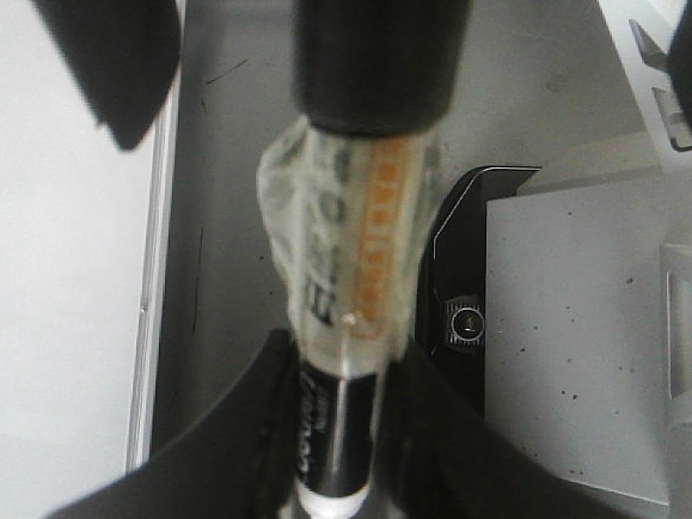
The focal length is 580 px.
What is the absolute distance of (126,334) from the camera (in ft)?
1.279

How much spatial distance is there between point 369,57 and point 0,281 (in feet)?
1.058

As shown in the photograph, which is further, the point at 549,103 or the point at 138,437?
the point at 549,103

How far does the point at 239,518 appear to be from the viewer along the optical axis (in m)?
0.059

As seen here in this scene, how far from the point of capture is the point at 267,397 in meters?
0.092

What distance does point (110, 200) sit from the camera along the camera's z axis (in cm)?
38.0

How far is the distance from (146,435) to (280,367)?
336 millimetres

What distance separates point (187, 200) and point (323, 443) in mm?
1054

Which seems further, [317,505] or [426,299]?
[426,299]

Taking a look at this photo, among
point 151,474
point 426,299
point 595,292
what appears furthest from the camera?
point 426,299

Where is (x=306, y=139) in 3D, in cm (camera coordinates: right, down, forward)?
(-0.5, -1.6, 7.6)

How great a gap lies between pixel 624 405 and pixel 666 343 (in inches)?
3.43

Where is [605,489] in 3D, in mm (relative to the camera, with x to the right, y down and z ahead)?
(252, 223, 583)

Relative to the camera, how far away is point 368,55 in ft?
0.212

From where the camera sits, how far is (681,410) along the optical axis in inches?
17.25

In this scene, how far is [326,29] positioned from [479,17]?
1.175 metres

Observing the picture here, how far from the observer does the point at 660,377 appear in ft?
1.695

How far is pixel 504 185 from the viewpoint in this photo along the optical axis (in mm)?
938

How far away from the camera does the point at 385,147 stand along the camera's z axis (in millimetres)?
72

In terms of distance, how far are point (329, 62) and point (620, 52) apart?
0.421 meters

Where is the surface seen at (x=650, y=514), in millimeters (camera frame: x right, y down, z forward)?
(271, 227, 535)

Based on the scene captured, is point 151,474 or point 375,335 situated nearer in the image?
point 151,474

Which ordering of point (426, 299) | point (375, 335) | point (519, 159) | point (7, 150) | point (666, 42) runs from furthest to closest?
point (519, 159) → point (426, 299) → point (666, 42) → point (7, 150) → point (375, 335)
